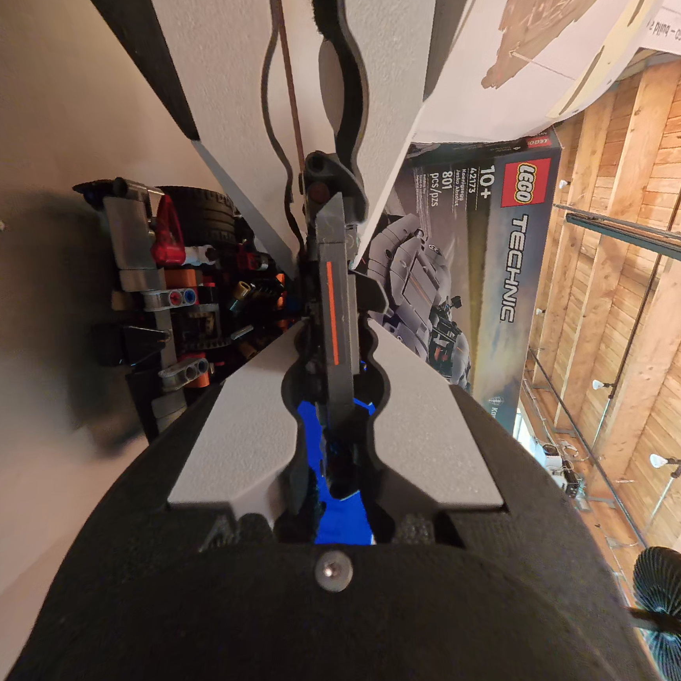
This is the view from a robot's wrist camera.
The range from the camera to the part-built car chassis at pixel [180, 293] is 0.131 m.
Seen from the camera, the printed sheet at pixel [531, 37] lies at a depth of 0.212 m.
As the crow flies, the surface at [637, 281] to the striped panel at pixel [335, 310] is 4.900 m.
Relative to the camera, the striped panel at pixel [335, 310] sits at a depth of 0.093 m.
